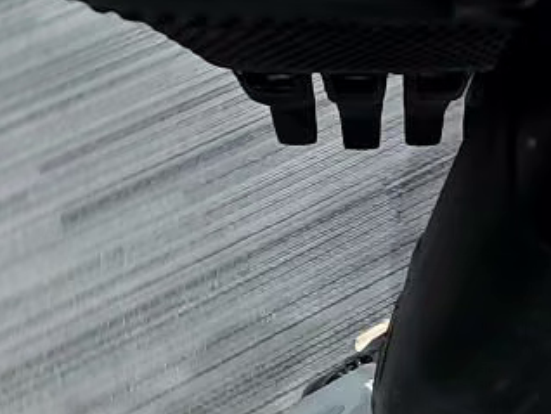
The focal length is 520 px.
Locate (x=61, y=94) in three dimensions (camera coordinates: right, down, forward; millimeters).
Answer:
(-270, -146, 785)

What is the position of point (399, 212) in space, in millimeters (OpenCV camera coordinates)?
(158, 7, 658)

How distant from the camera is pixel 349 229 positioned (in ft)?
2.175

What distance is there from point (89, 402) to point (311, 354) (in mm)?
254

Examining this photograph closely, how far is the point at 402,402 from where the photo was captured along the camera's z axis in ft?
0.261

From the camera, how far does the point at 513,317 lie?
57mm

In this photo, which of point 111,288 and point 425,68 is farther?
point 111,288

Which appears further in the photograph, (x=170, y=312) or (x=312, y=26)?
(x=170, y=312)

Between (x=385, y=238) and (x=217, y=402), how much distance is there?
0.907 feet

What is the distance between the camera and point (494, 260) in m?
0.056

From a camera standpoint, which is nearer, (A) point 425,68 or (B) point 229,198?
(A) point 425,68

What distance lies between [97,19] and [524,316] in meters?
0.844

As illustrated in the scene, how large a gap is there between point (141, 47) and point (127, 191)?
0.678 ft

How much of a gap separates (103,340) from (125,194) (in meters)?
0.180

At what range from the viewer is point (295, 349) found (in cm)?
63.0

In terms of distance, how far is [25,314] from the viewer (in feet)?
2.293

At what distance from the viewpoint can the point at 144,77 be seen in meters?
0.774

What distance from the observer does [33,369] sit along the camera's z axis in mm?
678

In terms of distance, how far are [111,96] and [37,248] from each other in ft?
0.709

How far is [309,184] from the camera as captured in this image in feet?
2.263

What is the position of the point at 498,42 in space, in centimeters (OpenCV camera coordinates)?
(2.6, -2.0, 6.0)
